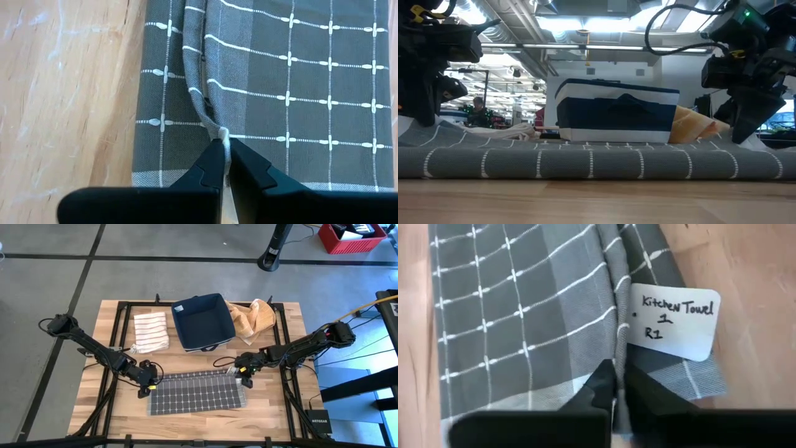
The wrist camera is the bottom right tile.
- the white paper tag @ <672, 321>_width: 5 centimeters
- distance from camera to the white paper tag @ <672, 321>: 11 centimeters
